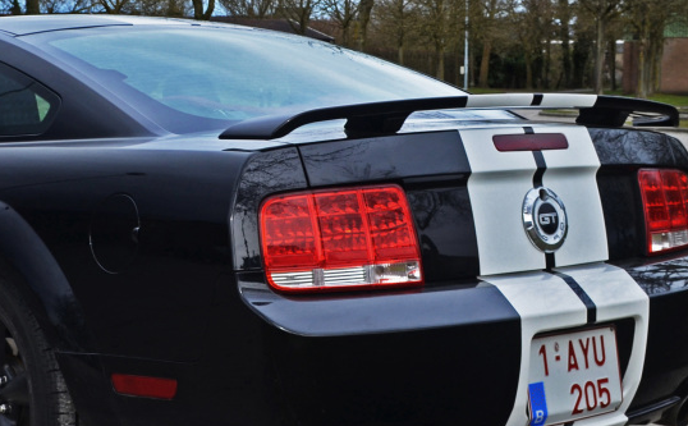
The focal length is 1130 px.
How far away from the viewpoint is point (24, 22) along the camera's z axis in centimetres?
351

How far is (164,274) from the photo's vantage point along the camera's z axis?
2511 millimetres

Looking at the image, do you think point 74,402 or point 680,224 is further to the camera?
point 680,224

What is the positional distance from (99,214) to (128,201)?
99mm

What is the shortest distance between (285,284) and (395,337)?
259mm

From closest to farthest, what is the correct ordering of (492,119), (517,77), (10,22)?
(492,119) < (10,22) < (517,77)

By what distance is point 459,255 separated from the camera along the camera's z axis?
2.62 meters

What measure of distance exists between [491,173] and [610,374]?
60 centimetres

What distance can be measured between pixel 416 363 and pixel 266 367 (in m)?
0.33

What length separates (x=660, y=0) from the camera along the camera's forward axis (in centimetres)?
3578

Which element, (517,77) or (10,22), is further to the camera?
(517,77)

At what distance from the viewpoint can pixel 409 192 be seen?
2.58 m

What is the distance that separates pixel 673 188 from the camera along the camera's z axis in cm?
328

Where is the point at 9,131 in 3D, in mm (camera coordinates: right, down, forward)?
(-950, -232, 3110)

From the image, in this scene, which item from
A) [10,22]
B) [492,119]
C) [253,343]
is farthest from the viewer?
[10,22]

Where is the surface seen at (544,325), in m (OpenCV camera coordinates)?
(0.45, 0.25, 2.66)

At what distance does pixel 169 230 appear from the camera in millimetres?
2512

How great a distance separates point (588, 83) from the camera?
60.2 m

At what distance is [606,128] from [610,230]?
0.95 feet

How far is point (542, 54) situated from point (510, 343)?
56.1 meters

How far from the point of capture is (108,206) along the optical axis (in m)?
2.64

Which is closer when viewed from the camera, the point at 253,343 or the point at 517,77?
the point at 253,343

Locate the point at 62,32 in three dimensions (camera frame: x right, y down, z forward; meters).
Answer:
(-0.88, -0.56, 3.41)
